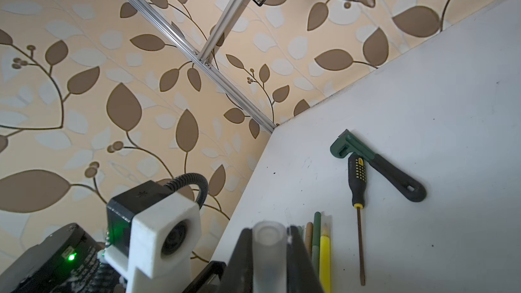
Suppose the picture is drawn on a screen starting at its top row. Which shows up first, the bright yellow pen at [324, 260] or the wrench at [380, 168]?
the wrench
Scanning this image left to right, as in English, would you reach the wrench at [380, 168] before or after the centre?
after
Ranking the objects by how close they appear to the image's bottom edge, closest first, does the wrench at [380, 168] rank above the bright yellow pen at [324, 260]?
no
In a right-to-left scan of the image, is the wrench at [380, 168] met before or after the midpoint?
before
